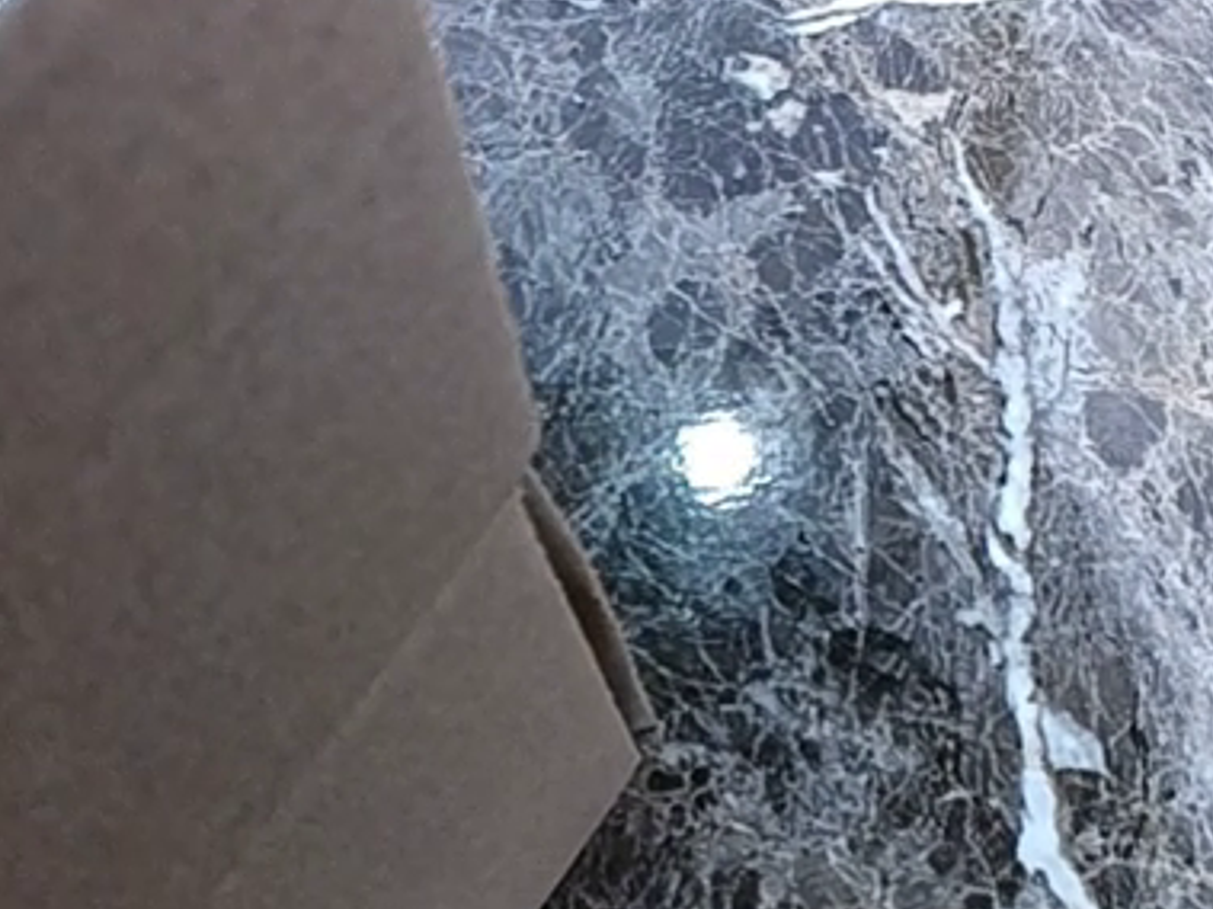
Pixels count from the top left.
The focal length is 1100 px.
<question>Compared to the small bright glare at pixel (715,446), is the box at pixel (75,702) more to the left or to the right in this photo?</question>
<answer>left</answer>
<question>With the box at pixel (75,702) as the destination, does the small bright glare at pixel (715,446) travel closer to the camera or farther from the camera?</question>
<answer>closer</answer>
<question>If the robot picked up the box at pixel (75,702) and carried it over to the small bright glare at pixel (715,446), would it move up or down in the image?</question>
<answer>up</answer>
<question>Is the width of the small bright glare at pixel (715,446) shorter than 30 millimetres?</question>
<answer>yes</answer>
